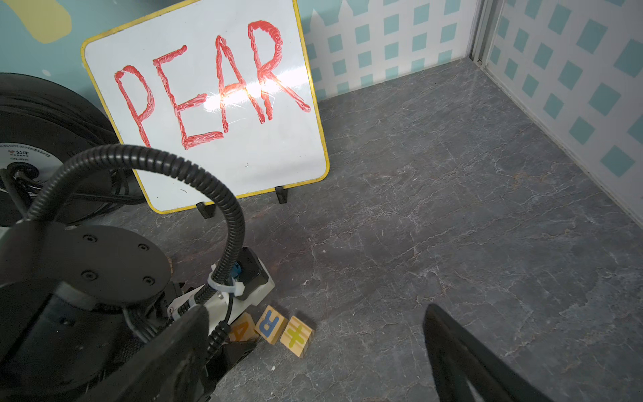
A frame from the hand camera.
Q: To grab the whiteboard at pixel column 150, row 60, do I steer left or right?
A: Left
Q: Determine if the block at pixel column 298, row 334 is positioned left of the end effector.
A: Yes
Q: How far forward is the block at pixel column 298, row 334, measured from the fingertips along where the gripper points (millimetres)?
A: 105 millimetres
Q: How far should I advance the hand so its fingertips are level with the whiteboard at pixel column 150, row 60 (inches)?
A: 13.1 inches
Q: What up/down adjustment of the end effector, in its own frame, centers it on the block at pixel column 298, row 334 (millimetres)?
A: 166 millimetres down
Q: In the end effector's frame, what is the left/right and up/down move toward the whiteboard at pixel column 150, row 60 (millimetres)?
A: 261 millimetres left and 106 millimetres up
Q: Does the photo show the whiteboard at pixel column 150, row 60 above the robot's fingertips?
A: Yes
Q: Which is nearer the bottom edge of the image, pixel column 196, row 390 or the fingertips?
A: Pixel column 196, row 390
